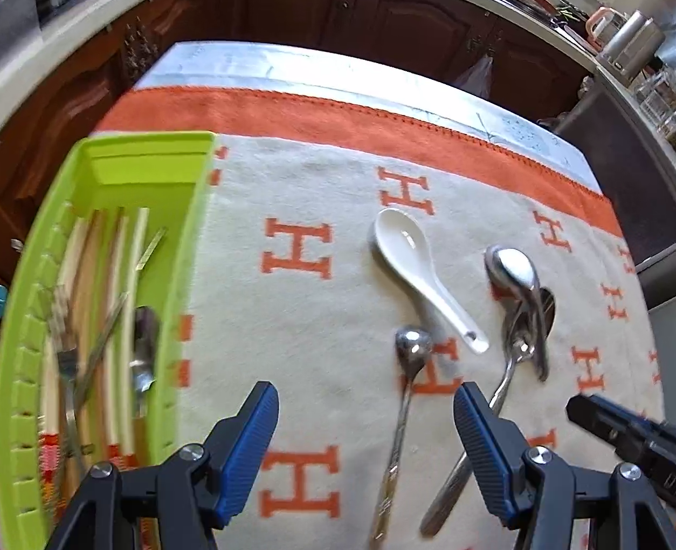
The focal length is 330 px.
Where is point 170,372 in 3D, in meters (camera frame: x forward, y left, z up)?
(0.153, 0.089, -0.049)

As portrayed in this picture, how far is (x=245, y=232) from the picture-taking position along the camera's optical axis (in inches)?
8.85

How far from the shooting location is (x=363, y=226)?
0.247m

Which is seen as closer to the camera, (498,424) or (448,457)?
(498,424)

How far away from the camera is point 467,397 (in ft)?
0.330

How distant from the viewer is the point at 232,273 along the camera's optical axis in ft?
0.686

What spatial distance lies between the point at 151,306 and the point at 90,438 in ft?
0.304

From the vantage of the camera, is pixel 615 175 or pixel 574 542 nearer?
pixel 574 542

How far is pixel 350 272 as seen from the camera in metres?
0.227

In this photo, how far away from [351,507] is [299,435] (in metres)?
0.054

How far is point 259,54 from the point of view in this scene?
1.146 ft

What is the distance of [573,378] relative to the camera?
227mm

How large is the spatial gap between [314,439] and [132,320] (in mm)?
128

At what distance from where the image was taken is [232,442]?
80 millimetres

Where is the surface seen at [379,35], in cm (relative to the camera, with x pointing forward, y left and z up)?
(72.0, -9.7, 64.9)

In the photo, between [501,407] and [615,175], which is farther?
[615,175]

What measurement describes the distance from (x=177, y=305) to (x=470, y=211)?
249 millimetres
